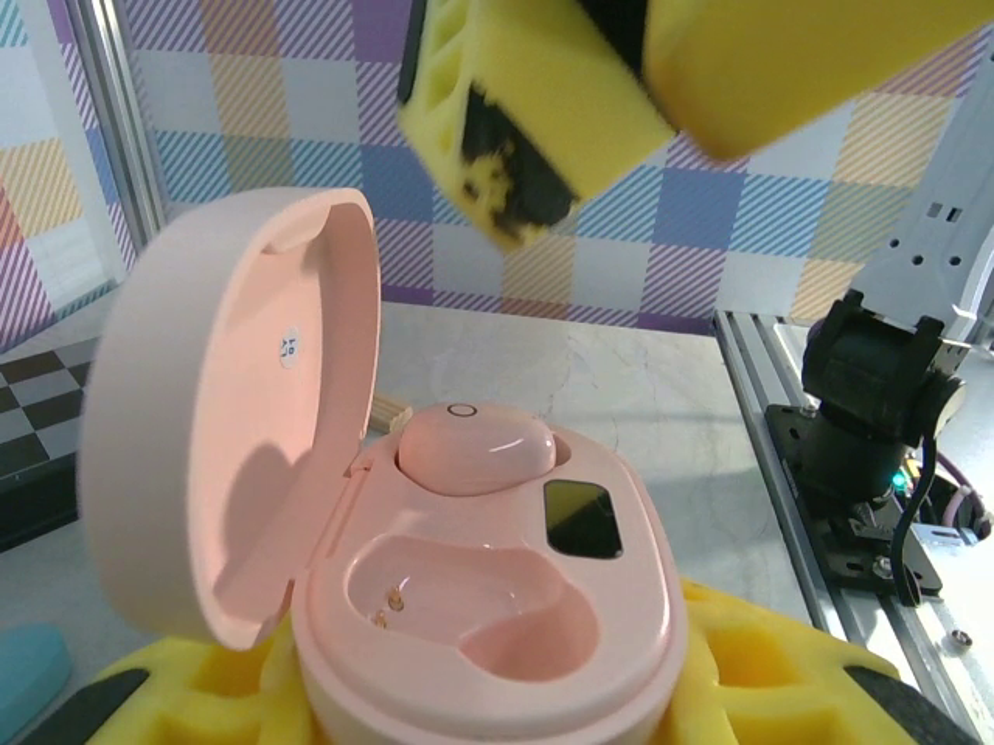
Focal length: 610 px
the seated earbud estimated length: 22 millimetres
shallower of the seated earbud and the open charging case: the open charging case
